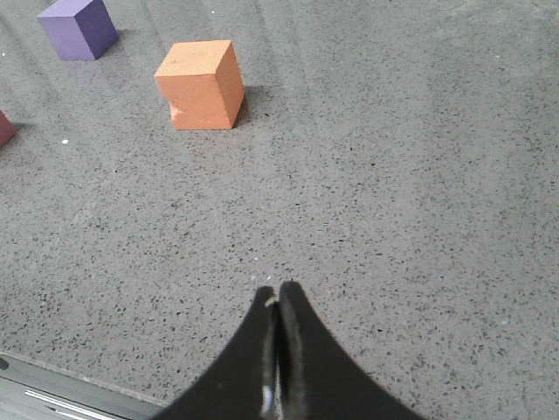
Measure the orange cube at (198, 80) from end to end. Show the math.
Physical span ≈ 8.3 cm
Edges: (197, 41), (201, 128)
Span in the image = √((201 − 197)² + (128 − 41)²) = 87 px
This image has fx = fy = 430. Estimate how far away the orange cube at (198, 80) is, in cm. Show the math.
Depth = focal length × physical span ÷ span in the image = 430 × 8.3 ÷ 87 = 41.0 cm
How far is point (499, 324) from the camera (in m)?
0.25
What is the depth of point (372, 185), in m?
0.34
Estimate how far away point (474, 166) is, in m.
0.34
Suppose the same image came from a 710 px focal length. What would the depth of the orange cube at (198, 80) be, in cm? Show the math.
Depth = focal length × physical span ÷ span in the image = 710 × 8.3 ÷ 87 = 67.7 cm
